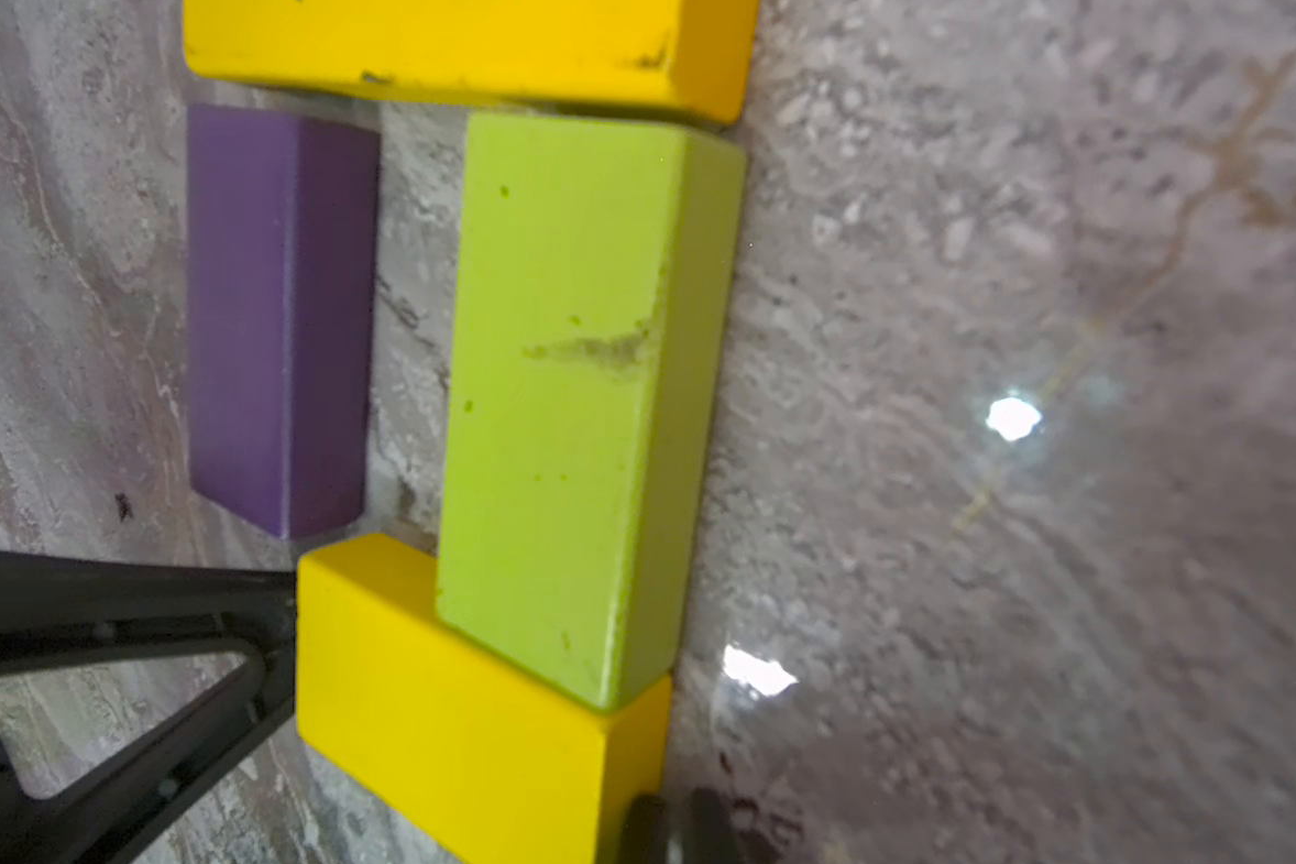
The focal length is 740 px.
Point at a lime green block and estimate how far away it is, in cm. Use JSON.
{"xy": [596, 205], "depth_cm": 7.7}
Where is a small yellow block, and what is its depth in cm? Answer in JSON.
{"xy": [516, 774], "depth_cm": 9.3}
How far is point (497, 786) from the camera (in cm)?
9.5
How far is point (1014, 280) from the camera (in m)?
0.07
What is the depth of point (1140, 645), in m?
0.07
